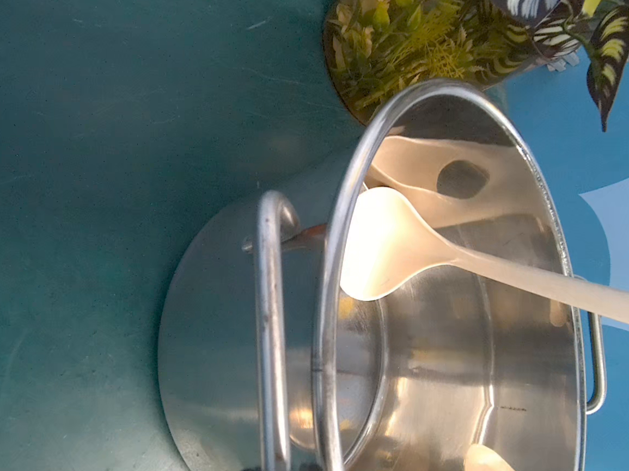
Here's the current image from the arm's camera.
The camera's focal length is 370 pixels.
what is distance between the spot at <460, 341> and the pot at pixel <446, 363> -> ~0.023 m
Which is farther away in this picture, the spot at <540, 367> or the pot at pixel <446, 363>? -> the pot at pixel <446, 363>
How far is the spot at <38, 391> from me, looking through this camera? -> ~0.184 m
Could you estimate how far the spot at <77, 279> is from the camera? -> ~0.204 m
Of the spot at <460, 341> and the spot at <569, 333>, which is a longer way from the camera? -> the spot at <460, 341>
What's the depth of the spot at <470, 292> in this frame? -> ~0.319 m
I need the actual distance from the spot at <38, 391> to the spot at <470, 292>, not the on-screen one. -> ~0.314 m
